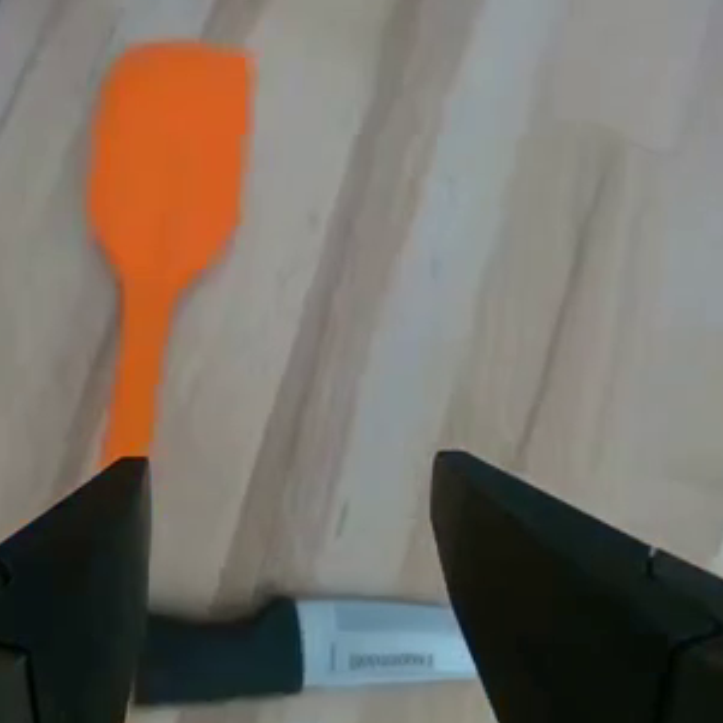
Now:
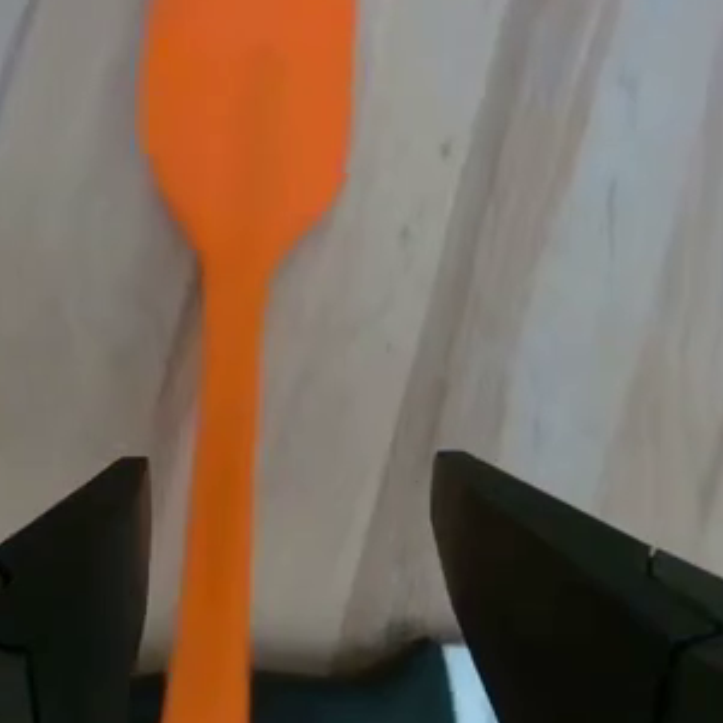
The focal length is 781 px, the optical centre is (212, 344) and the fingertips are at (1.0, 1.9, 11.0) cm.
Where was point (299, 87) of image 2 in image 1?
[201, 167]
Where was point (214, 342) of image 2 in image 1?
[126, 347]
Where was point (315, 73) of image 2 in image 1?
[214, 158]
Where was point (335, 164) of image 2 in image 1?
[226, 222]
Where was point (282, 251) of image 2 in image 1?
[182, 282]
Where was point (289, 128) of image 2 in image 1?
[192, 195]
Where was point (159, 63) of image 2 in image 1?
[100, 146]
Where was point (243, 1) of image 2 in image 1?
[164, 105]
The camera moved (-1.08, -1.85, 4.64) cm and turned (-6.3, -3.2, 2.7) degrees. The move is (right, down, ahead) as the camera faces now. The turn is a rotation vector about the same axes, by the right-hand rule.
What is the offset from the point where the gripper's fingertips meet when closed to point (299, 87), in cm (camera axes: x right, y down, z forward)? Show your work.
In image 1: (201, 167)
Lens distortion: small
Corrected for the turn = (201, 167) rotated by (6.3, 3.2, -2.7) degrees = (234, 74)
Parallax in x = 234 − 299 = -65 px
Pixels from centre = 234 − 212 = 22 px
Depth = (focal length × move right − pixels from centre × move ahead) ÷ parallax = (781 × (-1.08) − 22 × 4.64) ÷ (-65) = (-843.48 − 102.08) ÷ (-65) = -945.56 ÷ (-65) = 14.5 cm
Right of the camera = (x − centre x) × depth ÷ focal length = (299 − 212) × 14.5 ÷ 781 = 1.6 cm
Down from the camera = (y − centre y) × depth ÷ focal length = (87 − 344) × 14.5 ÷ 781 = -4.8 cm
From the fingertips = (right, down, depth) − fingertips = (1.6, -4.8, 14.5) − (1.0, 1.9, 11.0) = (0.6, -6.7, 3.5) cm
Would closing now pinch that exact spot? no
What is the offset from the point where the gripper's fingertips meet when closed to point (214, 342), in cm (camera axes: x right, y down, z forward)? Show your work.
In image 1: (126, 347)
Lens distortion: small
Corrected for the turn = (126, 347) rotated by (6.3, 3.2, -2.7) degrees = (168, 264)
Parallax in y = 264 − 342 = -78 px
Pixels from centre = 264 − 344 = -80 px
Depth = (focal length × move down − pixels from centre × move ahead) ÷ parallax = (781 × (-1.85) − (-80) × 4.64) ÷ (-78) = (-1444.85 − (-371.2)) ÷ (-78) = -1073.65 ÷ (-78) = 13.8 cm
Right of the camera = (x − centre x) × depth ÷ focal length = (214 − 212) × 13.8 ÷ 781 = 0.0 cm
Down from the camera = (y − centre y) × depth ÷ focal length = (342 − 344) × 13.8 ÷ 781 = 0.0 cm
From the fingertips = (right, down, depth) − fingertips = (0.0, 0.0, 13.8) − (1.0, 1.9, 11.0) = (-1.0, -1.9, 2.8) cm
Would closing now pinch that exact spot? no
